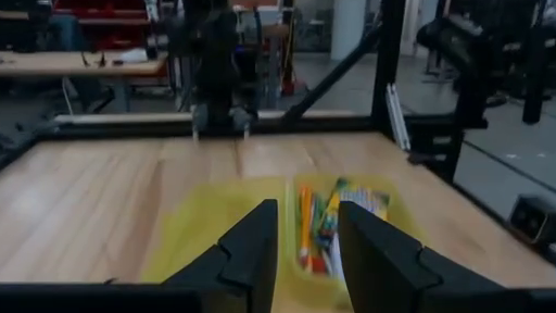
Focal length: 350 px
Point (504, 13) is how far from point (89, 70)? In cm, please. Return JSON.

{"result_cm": 213.4}

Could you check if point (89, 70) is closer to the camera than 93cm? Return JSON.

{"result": false}

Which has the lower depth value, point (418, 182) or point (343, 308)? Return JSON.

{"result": "point (343, 308)"}

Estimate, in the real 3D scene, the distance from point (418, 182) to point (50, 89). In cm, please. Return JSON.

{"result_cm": 473.6}

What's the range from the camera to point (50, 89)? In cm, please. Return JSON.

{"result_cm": 419.0}

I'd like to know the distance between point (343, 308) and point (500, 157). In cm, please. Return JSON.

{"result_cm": 295.5}

